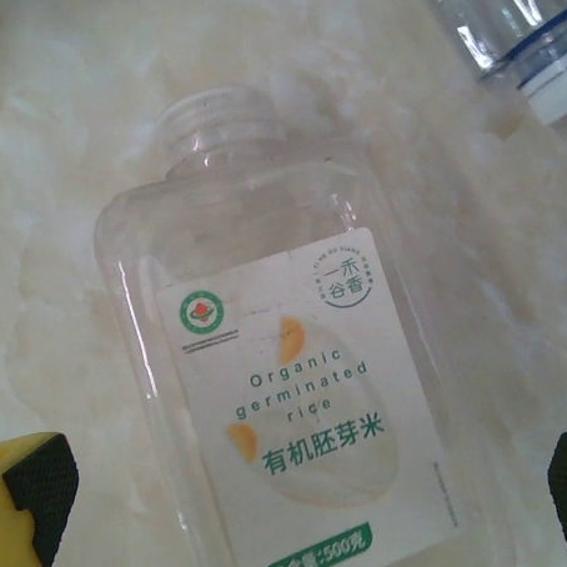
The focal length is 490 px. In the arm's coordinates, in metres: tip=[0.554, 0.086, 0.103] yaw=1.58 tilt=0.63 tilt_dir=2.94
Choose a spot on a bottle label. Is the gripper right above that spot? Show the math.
Bottle label: at (321, 448)
Spot straight below the gripper: (293, 431)
Offset right in the image ≈ 0.007 m
Offset up in the image ≈ -0.005 m
Image right, in the arm's axes = (cos(yaw), sin(yaw)) = (cos(1.58), sin(1.58)) = (-0.009, 1.000)
Image up, in the arm's axes = (-sin(yaw), cos(yaw)) = (-1.000, -0.009)
Move = offset right · image right + offset up · image up = 0.007 · (-0.009, 1.000) + (-0.005) · (-1.000, -0.009) = (0.005, 0.007) m
New position = tip + move = (0.554, 0.086) + (0.005, 0.007) = (0.559, 0.093) m
Length of the move = √(0.005² + 0.007²) = 0.009 m
Lined up (within 0.02 m)? 0.009 < 0.02, so yes
